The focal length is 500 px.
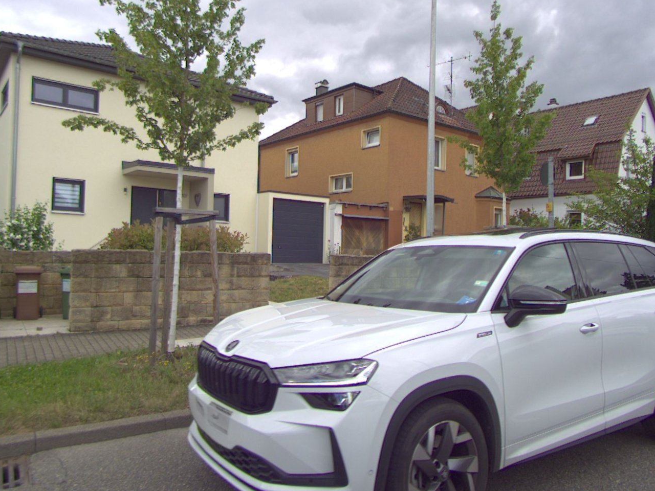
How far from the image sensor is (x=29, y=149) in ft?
46.5

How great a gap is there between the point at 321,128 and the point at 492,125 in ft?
53.2

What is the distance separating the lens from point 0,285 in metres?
8.74

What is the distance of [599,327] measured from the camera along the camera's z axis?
358 centimetres

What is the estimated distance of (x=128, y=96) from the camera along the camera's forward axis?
5485 millimetres

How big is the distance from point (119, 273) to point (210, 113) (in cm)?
376

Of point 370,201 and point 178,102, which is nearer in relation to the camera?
point 178,102

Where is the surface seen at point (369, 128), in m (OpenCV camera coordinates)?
(1.89, -5.26, 23.60)

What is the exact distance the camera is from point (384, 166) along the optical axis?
21.7 metres

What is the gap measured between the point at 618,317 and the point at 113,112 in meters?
15.6

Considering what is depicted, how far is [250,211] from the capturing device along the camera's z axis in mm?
19218

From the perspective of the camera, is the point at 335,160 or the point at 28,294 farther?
the point at 335,160

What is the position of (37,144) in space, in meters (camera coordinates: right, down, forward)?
(-8.66, -2.89, 14.30)

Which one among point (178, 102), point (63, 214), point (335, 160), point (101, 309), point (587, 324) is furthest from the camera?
point (335, 160)

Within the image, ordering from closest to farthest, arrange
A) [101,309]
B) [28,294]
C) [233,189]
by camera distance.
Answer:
[101,309] < [28,294] < [233,189]

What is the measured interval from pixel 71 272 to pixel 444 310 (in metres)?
6.55

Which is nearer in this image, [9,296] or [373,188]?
[9,296]

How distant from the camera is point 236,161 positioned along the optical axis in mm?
18768

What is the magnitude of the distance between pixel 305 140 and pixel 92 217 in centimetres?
1287

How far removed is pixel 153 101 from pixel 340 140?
19330mm

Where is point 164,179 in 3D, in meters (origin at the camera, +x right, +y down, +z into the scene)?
(-5.64, -2.20, 16.90)

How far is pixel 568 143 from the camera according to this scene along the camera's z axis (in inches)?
1177

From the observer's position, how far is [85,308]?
777 centimetres
